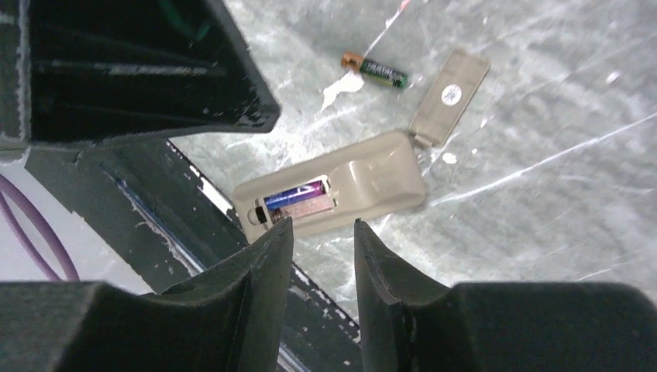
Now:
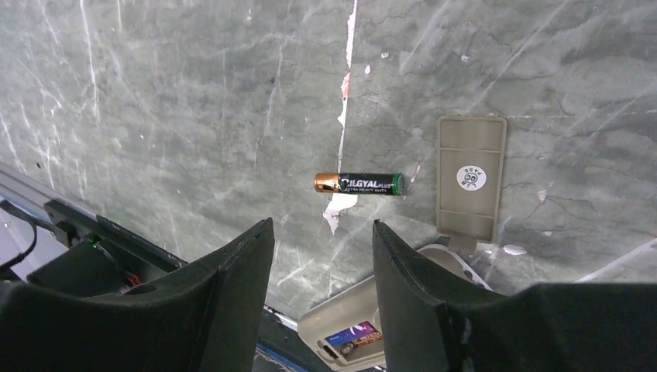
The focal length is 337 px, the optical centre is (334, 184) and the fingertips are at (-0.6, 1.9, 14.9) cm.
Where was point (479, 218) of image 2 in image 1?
[441, 127]
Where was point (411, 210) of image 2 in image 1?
[397, 108]
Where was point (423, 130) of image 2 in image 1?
[437, 54]
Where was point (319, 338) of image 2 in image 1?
[259, 196]
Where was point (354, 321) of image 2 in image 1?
[304, 182]
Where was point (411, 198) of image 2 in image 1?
[402, 99]
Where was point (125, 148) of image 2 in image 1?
out of view
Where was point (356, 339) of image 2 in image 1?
[298, 203]
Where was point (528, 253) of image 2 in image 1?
[456, 162]
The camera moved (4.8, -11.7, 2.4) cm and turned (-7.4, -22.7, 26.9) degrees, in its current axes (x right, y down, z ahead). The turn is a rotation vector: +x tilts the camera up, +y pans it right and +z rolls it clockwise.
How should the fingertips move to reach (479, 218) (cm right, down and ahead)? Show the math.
In image 1: (441, 127)
Lens distortion: small
Without the rotation = (441, 127) rotated by (7.4, 22.7, -26.9) degrees = (559, -28)
Shift in y = -28 - 218 = -246 px
Pixels from centre = -28 - 184 = -212 px
Depth = (focal length * move down - pixels from centre * move ahead) / shift = (337 * (-11.7) - (-212) * 2.4) / (-246) = (-3942.9 - (-508.8)) / (-246) = -3434.1 / (-246) = 14.0 cm
Right of the camera = (x - centre x) * depth / focal length = (479 - 334) * 14.0 / 337 = 6.0 cm
Down from the camera = (y - centre y) * depth / focal length = (218 - 184) * 14.0 / 337 = 1.4 cm
Offset = (right, down, depth) - fingertips = (6.0, 1.4, 14.0) - (-0.6, 1.9, 14.9) = (6.6, -0.5, -0.9) cm
Is that point where the fingertips would close? no
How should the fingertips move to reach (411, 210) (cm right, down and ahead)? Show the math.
In image 1: (397, 108)
Lens distortion: small
Without the rotation = (397, 108) rotated by (7.4, 22.7, -26.9) degrees = (491, -13)
Shift in y = -13 - 210 = -223 px
Pixels from centre = -13 - 184 = -197 px
Depth = (focal length * move down - pixels from centre * move ahead) / shift = (337 * (-11.7) - (-197) * 2.4) / (-223) = (-3942.9 - (-472.8)) / (-223) = -3470.1 / (-223) = 15.6 cm
Right of the camera = (x - centre x) * depth / focal length = (411 - 334) * 15.6 / 337 = 3.6 cm
Down from the camera = (y - centre y) * depth / focal length = (210 - 184) * 15.6 / 337 = 1.2 cm
Offset = (right, down, depth) - fingertips = (3.6, 1.2, 15.6) - (-0.6, 1.9, 14.9) = (4.2, -0.7, 0.7) cm
Is that point where the fingertips would close? maybe
